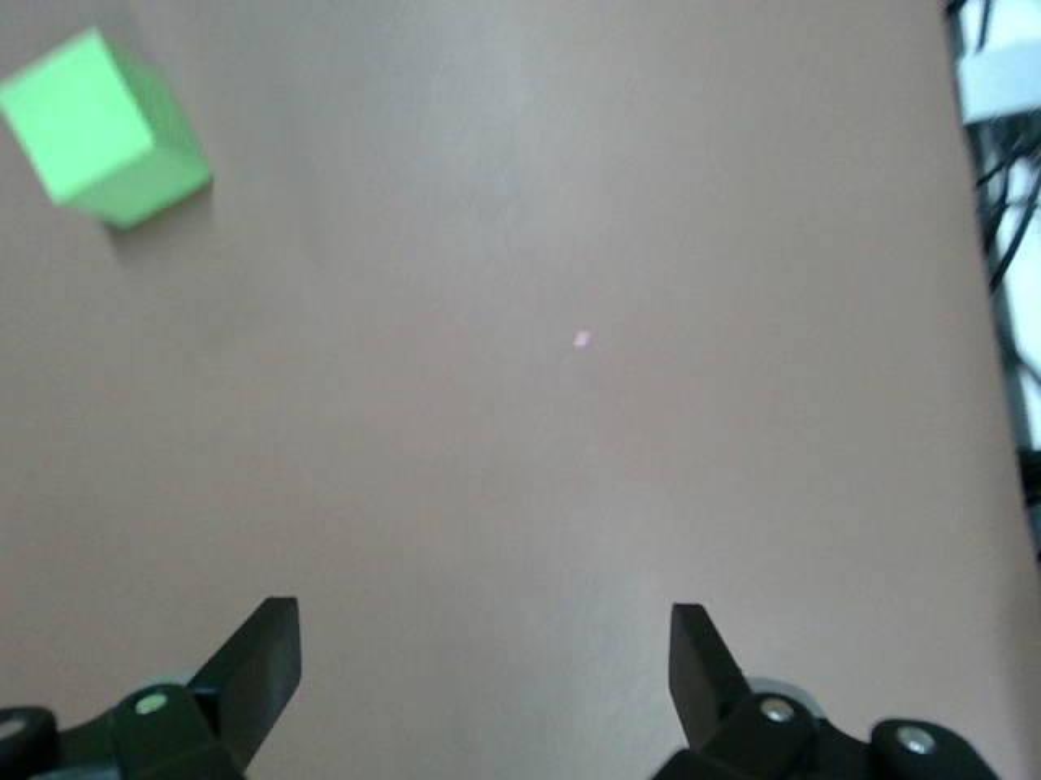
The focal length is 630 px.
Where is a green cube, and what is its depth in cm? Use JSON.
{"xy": [101, 127], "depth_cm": 31.1}
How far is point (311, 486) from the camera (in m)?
0.387
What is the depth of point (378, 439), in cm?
38.6
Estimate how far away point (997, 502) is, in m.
0.401
